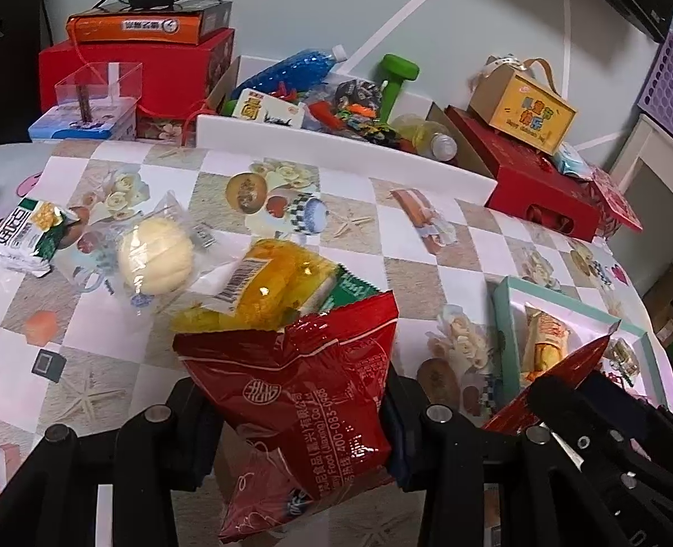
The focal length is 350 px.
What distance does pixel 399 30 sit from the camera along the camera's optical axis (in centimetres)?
54.3

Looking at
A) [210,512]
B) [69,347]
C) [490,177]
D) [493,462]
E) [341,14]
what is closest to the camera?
[493,462]

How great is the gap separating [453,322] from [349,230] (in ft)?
0.43

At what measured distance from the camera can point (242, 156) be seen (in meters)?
0.35

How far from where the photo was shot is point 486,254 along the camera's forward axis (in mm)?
380

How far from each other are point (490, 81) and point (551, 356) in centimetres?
57.3

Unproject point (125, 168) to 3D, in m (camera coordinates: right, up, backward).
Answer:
(-0.207, 0.105, -0.286)

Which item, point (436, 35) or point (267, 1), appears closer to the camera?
point (267, 1)

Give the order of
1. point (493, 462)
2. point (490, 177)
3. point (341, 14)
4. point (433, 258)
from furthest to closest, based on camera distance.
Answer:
point (341, 14)
point (490, 177)
point (433, 258)
point (493, 462)

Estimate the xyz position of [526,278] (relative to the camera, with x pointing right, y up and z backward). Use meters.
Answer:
(0.237, -0.007, -0.383)

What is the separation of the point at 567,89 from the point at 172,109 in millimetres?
861

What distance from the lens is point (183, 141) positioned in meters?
0.38

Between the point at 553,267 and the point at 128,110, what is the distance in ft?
2.08

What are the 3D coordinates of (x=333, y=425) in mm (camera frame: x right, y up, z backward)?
(0, -39, -83)

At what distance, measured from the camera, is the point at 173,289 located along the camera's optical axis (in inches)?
9.02

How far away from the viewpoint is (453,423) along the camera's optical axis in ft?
0.26

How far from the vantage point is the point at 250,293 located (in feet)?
0.67

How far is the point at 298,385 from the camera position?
8.8 cm

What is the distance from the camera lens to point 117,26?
0.33 metres

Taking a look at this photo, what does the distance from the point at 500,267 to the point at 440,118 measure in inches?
15.28

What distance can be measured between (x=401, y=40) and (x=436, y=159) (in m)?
0.28

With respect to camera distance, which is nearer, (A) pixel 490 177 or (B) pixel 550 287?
(B) pixel 550 287
